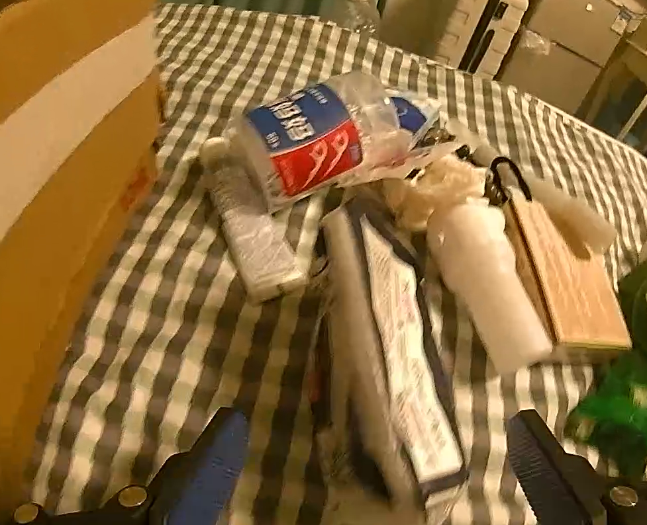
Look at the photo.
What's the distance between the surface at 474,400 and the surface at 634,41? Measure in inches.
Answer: Approximately 82.2 inches
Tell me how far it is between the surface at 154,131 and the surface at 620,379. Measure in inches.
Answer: Approximately 11.3 inches
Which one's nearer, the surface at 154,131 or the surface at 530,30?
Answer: The surface at 154,131
